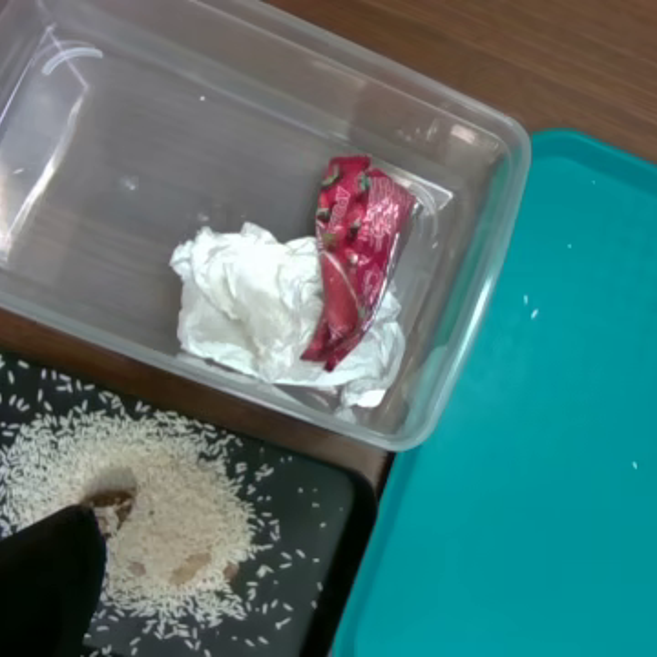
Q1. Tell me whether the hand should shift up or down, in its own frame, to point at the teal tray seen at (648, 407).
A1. down

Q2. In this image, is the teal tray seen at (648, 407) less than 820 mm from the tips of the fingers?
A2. yes

